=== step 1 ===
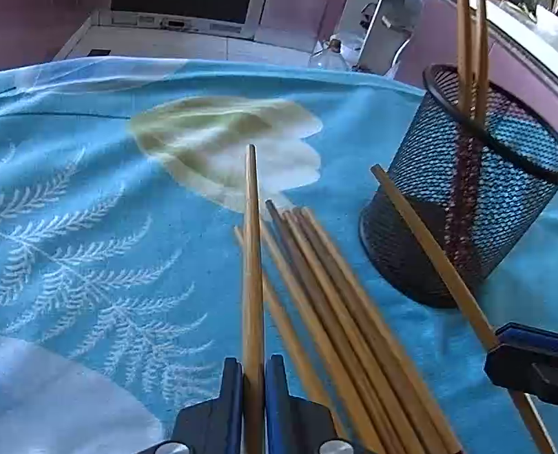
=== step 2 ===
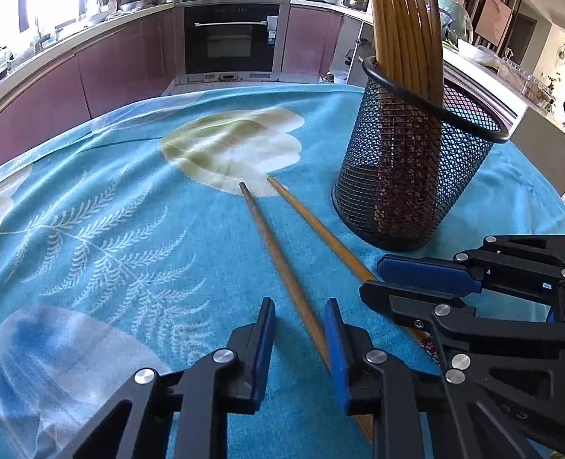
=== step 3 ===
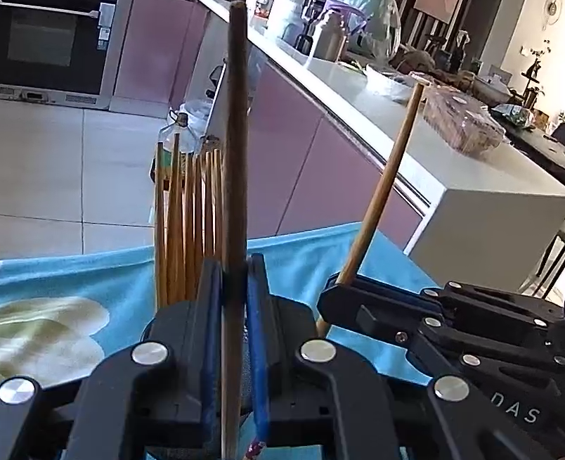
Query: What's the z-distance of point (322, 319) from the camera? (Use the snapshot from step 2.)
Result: Approximately 0.126 m.
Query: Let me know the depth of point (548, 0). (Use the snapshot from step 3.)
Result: Approximately 3.711 m.
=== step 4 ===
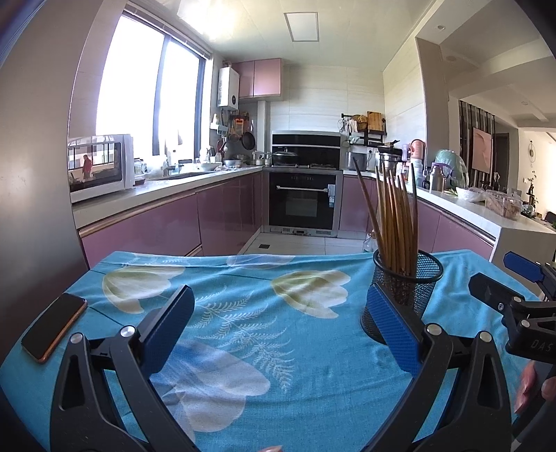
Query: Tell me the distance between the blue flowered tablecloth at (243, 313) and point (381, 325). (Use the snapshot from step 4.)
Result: Approximately 0.211 m.
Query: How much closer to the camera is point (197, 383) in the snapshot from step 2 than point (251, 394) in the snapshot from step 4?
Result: 0.087 m.
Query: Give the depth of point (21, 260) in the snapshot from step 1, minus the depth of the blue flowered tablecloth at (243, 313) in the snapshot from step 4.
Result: -0.101 m.
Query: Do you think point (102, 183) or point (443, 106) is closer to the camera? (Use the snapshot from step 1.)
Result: Point (443, 106).
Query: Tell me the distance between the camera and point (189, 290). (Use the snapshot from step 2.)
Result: Approximately 0.129 m.
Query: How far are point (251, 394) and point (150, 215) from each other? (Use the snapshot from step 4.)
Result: Approximately 0.786 m.
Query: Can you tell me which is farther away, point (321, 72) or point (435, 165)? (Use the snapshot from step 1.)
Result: Point (321, 72).
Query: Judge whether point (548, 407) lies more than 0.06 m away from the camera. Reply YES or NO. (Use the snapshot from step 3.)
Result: YES.
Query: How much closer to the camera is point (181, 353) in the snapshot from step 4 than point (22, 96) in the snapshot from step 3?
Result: 1.776 m.
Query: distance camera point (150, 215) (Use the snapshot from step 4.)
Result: Approximately 0.737 m.
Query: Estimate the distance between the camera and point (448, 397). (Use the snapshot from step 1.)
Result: Approximately 0.174 m.
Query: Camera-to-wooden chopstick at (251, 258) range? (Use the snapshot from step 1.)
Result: Approximately 0.157 m.
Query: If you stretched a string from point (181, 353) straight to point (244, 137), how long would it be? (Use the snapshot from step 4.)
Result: Approximately 2.821 m.
